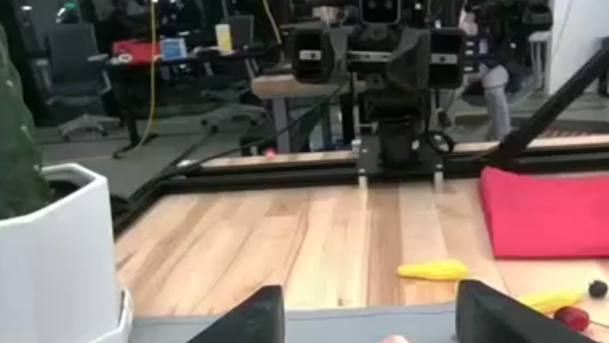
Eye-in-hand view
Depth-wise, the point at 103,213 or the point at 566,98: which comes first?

The point at 103,213

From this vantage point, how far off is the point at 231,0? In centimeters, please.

Approx. 459.4cm

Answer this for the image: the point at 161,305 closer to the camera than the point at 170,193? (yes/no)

Yes

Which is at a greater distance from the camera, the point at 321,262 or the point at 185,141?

The point at 185,141

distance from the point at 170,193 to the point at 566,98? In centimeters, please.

Approx. 58.9cm

